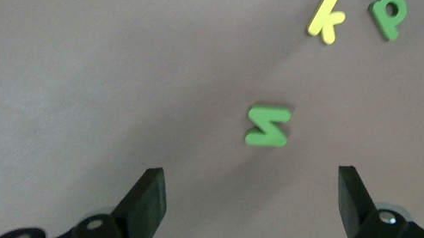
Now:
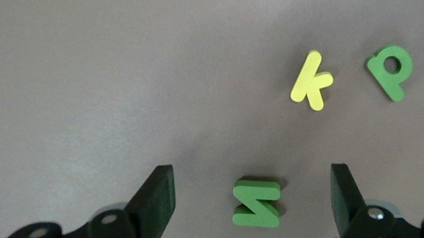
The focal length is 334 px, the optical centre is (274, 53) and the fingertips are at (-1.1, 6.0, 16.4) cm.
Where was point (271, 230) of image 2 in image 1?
[278, 149]
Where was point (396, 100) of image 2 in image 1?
[391, 39]
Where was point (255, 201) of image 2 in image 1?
[267, 122]
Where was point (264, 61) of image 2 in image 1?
out of view
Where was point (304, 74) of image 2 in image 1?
[321, 11]
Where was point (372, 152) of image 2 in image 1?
[369, 84]
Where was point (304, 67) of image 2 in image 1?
[322, 5]
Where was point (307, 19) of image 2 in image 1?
out of view
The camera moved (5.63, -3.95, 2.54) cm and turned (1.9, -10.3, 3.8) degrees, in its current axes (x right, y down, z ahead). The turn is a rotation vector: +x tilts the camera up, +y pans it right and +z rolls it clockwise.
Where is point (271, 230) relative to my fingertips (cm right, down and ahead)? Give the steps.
In image 1: (278, 149)
Lens distortion: small
Corrected for the turn = (278, 149) rotated by (-1.9, 10.3, -3.8) degrees = (346, 161)
Parallax in x = 346 - 271 = 75 px
Pixels from centre = 346 - 274 = 72 px
Depth = (focal length * move right - pixels from centre * move ahead) / parallax = (334 * 5.63 - 72 * 2.54) / 75 = (1880.42 - 182.88) / 75 = 1697.54 / 75 = 22.6 cm
Right of the camera = (x - centre x) * depth / focal length = (271 - 274) * 22.6 / 334 = -0.2 cm
Down from the camera = (y - centre y) * depth / focal length = (230 - 53) * 22.6 / 334 = 12.0 cm
Offset = (right, down, depth) - fingertips = (-0.2, 12.0, 22.6) - (-1.1, 6.0, 16.4) = (0.9, 6.0, 6.2) cm
Would closing now pinch that exact spot? no
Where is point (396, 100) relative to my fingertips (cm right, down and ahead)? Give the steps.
In image 1: (391, 39)
Lens distortion: small
Corrected for the turn = (391, 39) rotated by (-1.9, 10.3, -3.8) degrees = (463, 39)
Parallax in x = 463 - 396 = 67 px
Pixels from centre = 463 - 274 = 189 px
Depth = (focal length * move right - pixels from centre * move ahead) / parallax = (334 * 5.63 - 189 * 2.54) / 67 = (1880.42 - 480.06) / 67 = 1400.36 / 67 = 20.9 cm
Right of the camera = (x - centre x) * depth / focal length = (396 - 274) * 20.9 / 334 = 7.6 cm
Down from the camera = (y - centre y) * depth / focal length = (100 - 53) * 20.9 / 334 = 2.9 cm
Offset = (right, down, depth) - fingertips = (7.6, 2.9, 20.9) - (-1.1, 6.0, 16.4) = (8.7, -3.1, 4.5) cm
Would closing now pinch that exact spot? no
